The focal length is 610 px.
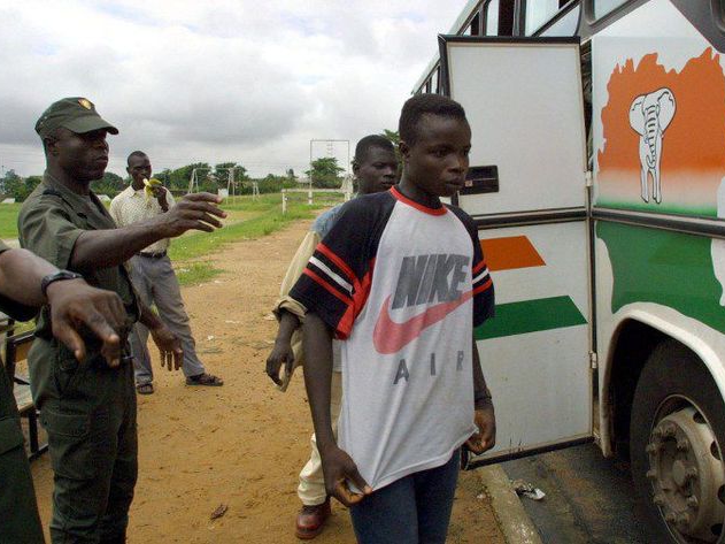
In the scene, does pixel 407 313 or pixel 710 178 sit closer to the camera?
pixel 407 313

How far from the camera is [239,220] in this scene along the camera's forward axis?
3157 cm

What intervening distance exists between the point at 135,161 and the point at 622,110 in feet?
13.0

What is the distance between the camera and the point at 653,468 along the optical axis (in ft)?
8.25

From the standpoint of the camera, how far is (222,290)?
971 cm

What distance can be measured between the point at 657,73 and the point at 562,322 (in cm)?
118

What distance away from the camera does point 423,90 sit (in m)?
7.53

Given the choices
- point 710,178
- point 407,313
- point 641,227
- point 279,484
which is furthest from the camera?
point 279,484

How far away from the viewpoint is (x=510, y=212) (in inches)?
110

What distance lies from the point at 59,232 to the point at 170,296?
10.1ft

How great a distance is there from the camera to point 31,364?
222 cm

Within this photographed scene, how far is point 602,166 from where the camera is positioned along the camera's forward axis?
279 centimetres

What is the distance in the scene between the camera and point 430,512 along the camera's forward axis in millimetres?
1872

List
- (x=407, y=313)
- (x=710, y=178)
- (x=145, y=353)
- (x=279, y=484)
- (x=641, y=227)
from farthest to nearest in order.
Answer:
(x=145, y=353), (x=279, y=484), (x=641, y=227), (x=710, y=178), (x=407, y=313)

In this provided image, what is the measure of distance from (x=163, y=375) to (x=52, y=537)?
11.2ft

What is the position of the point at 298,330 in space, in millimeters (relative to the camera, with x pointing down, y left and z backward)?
(221, 243, -2295)

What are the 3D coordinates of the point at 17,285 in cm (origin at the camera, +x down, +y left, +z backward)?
(3, 73, -127)

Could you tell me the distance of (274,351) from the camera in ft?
6.98

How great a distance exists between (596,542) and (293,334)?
1.92 m

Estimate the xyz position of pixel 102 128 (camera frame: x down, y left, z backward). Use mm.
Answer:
(-551, 998, -2315)

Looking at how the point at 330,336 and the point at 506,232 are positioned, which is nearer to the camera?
the point at 330,336

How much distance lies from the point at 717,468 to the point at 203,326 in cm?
615

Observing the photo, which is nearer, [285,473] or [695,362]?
[695,362]
